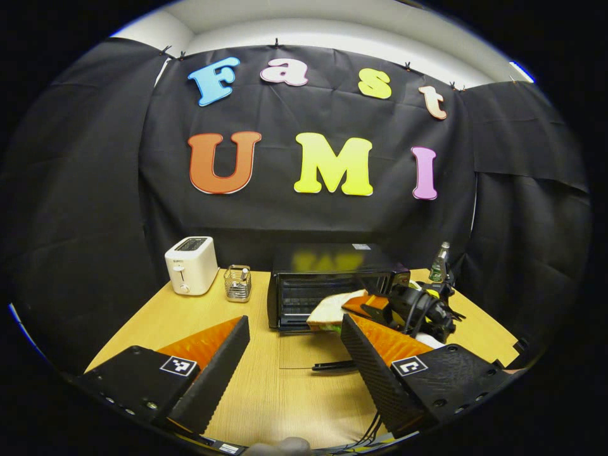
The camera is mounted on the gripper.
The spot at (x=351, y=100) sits 72.0 centimeters from the camera.
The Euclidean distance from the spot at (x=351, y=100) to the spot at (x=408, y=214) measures 63.4 centimeters.
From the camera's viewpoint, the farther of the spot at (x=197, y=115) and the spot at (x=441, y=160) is the spot at (x=441, y=160).
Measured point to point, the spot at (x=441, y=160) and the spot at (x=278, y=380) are 111.2 centimeters apart.
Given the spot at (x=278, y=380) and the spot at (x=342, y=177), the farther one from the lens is the spot at (x=342, y=177).
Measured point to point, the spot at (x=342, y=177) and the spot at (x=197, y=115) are 68.5 centimeters apart.
